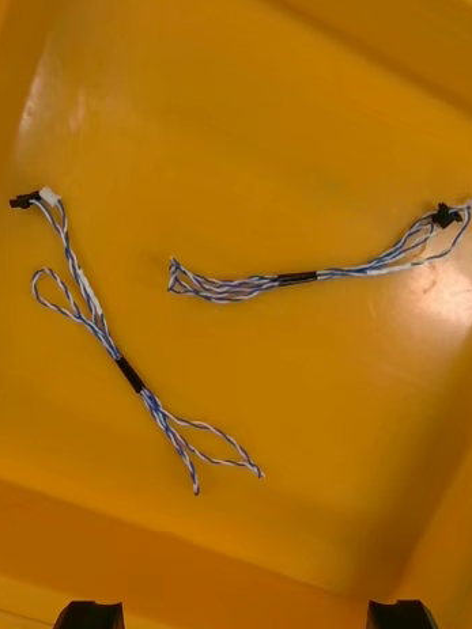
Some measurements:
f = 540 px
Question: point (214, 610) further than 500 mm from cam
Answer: no

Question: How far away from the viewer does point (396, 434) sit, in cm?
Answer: 29.2 cm from the camera.

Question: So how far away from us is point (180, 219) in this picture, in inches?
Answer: I'd say 10.4 in.

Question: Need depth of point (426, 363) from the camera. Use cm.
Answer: Roughly 28.8 cm.

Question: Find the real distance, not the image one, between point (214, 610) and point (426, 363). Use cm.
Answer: I'd say 16.7 cm.

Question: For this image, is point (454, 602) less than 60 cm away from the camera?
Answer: yes

